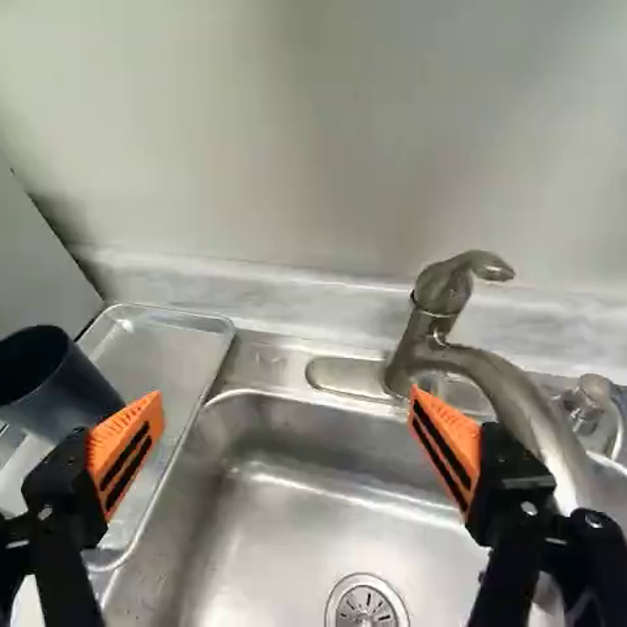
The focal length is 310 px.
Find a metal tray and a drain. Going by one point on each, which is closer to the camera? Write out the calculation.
Metal tray: at (148, 349), depth ≈ 49.1 cm
Drain: at (363, 601), depth ≈ 43.9 cm
Comparison: 43.9 < 49.1
Closer: drain
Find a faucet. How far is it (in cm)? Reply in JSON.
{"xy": [442, 293], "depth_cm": 27.8}
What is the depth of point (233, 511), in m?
0.506
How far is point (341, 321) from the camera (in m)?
0.466
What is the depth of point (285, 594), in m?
0.448
